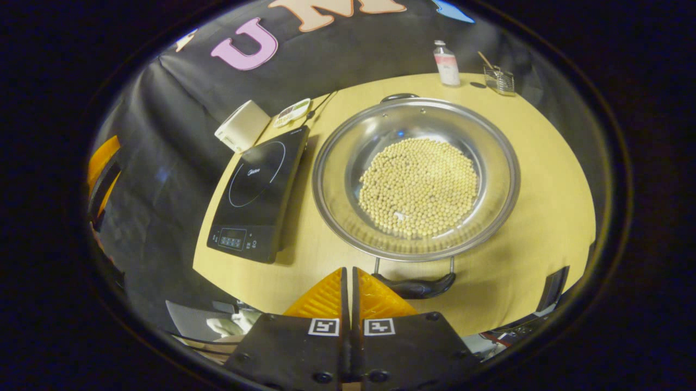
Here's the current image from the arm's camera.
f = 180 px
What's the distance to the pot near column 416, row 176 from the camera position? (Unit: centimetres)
I'd say 25.9 cm.
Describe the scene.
A wide metal pan holding many small, round, pale yellow beads or beans sits on a light wooden table. A black cooktop is to its left, and a small bottle and a glass container are near the back. Dark fabric with large colorful letters hangs behind the table, and a gripper with yellow fingers reaches in from below.
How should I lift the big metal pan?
Grip it by its handles and keep it level so the contents don't spill.
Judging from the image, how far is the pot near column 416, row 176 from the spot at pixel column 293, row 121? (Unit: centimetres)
roughly 50.6 cm
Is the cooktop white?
No, it's black.
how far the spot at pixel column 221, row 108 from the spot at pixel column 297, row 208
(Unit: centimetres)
They're about 77.7 cm apart.
